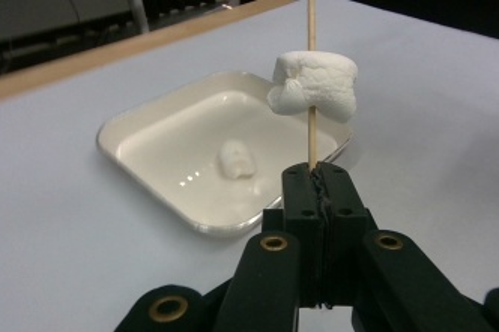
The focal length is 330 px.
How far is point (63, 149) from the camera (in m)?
0.250
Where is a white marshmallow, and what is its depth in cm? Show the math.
Pixel: (316, 84)
Opposite edges: (310, 106), (318, 51)
Size in pixels = sqrt((318 - 310)**2 + (106 - 51)**2) = 56 px
Actual size ~ 2.3 cm
Distance = focal length * actual size / size in pixels = 330 * 2.3 / 56 = 13.6 cm
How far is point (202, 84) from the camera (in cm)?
29.5
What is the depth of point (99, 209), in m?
0.209
